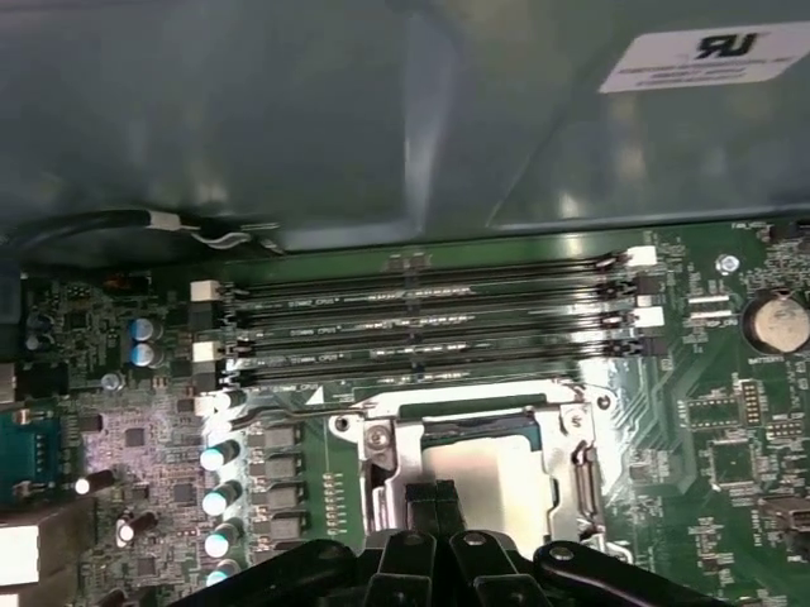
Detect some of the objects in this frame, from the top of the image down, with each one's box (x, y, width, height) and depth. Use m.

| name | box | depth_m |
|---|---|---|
| black cable | [3, 210, 149, 44] | 0.125 |
| green computer motherboard | [0, 219, 810, 388] | 0.171 |
| cylindrical capacitor | [27, 312, 27, 21] | 0.177 |
| cylindrical capacitor | [129, 317, 34, 24] | 0.174 |
| cylindrical capacitor | [25, 334, 29, 18] | 0.175 |
| cylindrical capacitor | [130, 343, 35, 25] | 0.173 |
| cylindrical capacitor | [214, 389, 33, 23] | 0.172 |
| cylindrical capacitor | [200, 440, 40, 32] | 0.171 |
| cylindrical capacitor | [75, 469, 40, 27] | 0.173 |
| cylindrical capacitor | [202, 481, 40, 35] | 0.169 |
| cylindrical capacitor | [118, 512, 39, 31] | 0.172 |
| cylindrical capacitor | [205, 518, 38, 40] | 0.172 |
| cylindrical capacitor | [206, 559, 34, 28] | 0.173 |

